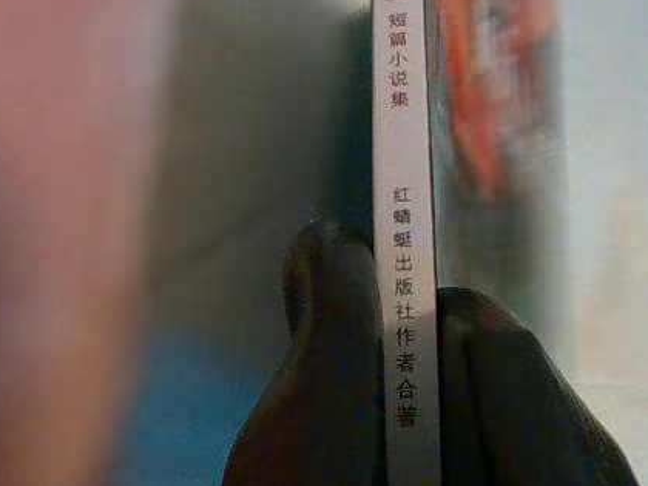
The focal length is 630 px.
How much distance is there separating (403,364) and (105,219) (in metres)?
0.08

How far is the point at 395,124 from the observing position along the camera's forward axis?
0.294 ft

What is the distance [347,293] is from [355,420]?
1.8 cm

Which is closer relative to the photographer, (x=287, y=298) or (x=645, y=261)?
(x=287, y=298)

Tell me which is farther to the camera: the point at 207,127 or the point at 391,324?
the point at 207,127

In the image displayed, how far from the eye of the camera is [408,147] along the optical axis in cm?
8.8

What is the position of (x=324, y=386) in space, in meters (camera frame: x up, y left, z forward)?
(-0.015, 0.000, 0.066)

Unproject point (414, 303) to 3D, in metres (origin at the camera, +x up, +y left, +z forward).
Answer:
(-0.008, -0.012, 0.081)

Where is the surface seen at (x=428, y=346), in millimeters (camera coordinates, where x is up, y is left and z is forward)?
(-13, -13, 80)

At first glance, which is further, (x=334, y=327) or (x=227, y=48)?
(x=227, y=48)

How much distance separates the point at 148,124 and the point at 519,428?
117mm

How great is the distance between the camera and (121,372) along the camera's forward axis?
0.431ft

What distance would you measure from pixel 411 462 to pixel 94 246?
0.09 meters

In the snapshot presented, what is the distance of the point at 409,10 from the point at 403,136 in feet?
0.07

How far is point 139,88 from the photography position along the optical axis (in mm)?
152

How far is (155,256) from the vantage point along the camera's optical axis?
144 millimetres

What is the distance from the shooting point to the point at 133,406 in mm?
131

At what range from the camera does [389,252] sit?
0.08 metres

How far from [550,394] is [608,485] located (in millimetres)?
10

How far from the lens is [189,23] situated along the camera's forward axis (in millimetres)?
167

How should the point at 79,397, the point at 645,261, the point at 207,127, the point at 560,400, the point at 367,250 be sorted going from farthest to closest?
the point at 645,261
the point at 207,127
the point at 79,397
the point at 367,250
the point at 560,400

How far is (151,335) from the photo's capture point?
0.14 m

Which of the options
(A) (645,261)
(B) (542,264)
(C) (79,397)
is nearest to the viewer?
(C) (79,397)
